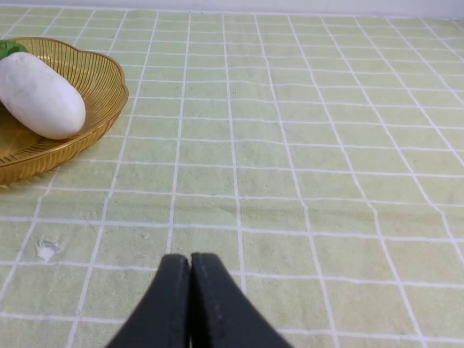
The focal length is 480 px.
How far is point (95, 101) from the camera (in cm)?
47.5
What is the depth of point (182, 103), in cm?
49.2
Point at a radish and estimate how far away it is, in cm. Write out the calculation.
Location: (39, 97)
Endpoints: (19, 120), (57, 73)
Size in the image = √((57 - 19)² + (120 - 73)²) = 60 px
Actual size ≈ 5.2 cm
Depth = focal length × actual size / size in the image = 480 × 5.2 / 60 = 41.6 cm
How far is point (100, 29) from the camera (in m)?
0.666
